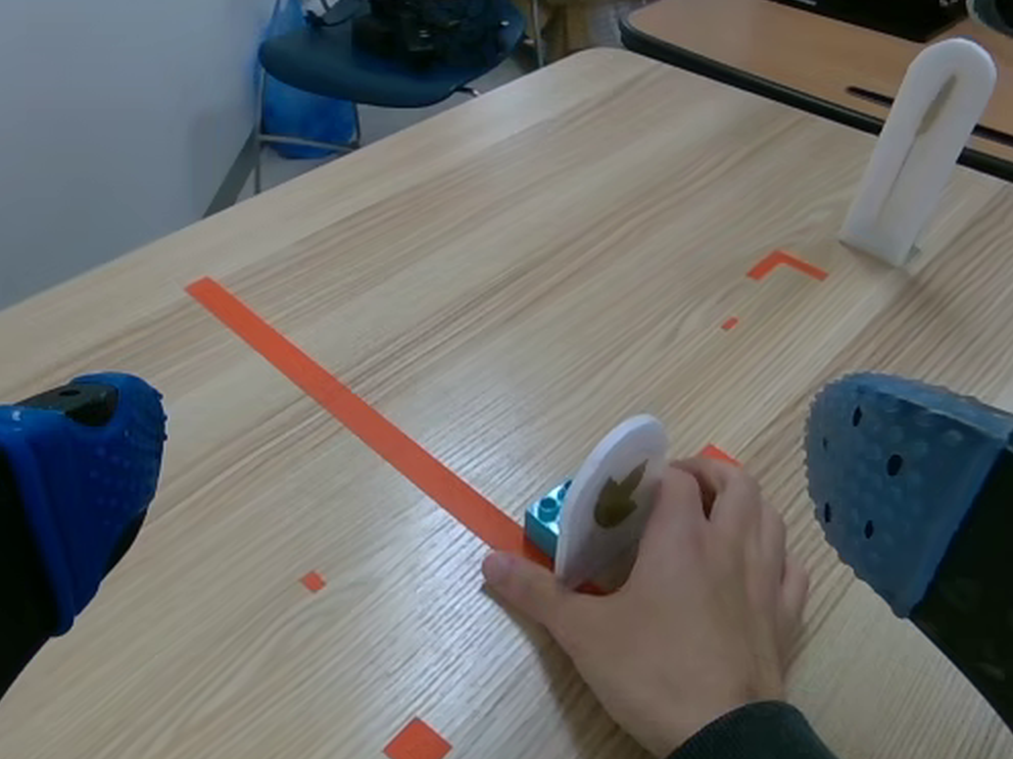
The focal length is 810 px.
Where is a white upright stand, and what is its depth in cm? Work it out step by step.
Pixel: (918, 147)
Endpoints: (866, 251), (971, 38)
Apparent size = √((971 - 866)² + (251 - 38)²) = 237 px
Physical size ≈ 14.7 cm
Distance = focal length · physical size / apparent size = 810 · 14.7 / 237 = 50.2 cm
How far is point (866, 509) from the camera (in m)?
0.096
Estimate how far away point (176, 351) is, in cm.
48.4
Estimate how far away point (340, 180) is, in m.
0.625
